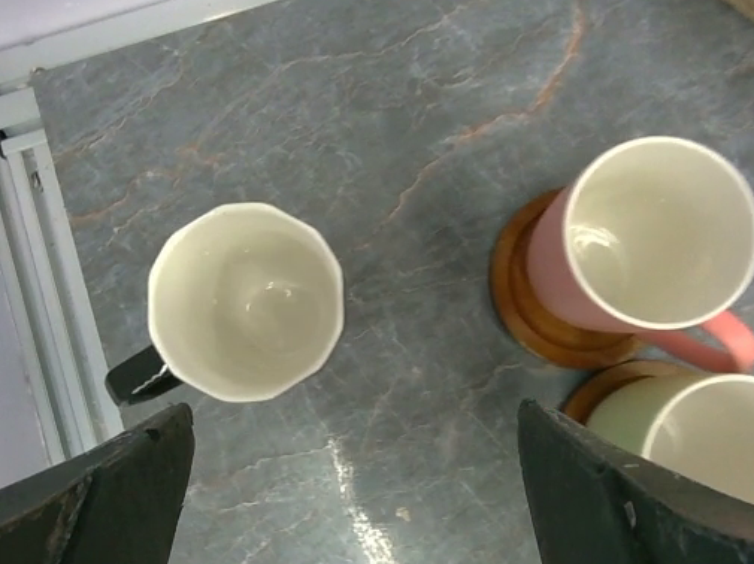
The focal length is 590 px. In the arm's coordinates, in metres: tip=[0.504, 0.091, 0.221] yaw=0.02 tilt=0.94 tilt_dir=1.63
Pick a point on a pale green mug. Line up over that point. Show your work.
Pale green mug: pixel (738, 433)
Where the gripper would land: (376, 395)
Gap right in the image ≈ 0.177 m
Gap up in the image ≈ -0.017 m
Image right, in the arm's axes = (cos(yaw), sin(yaw)) = (cos(0.02), sin(0.02)) = (1.000, 0.020)
Image up, in the arm's axes = (-sin(yaw), cos(yaw)) = (-0.020, 1.000)
Move = gap right · image right + gap up · image up = 0.177 · (1.000, 0.020) + (-0.017) · (-0.020, 1.000) = (0.177, -0.013) m
Target = tip + move = (0.504, 0.091) + (0.177, -0.013) = (0.681, 0.078) m
Length of the move = √(0.177² + (-0.013)²) = 0.177 m
Lined up before moving (within 0.02 m)? 0.177 ≥ 0.02, so no
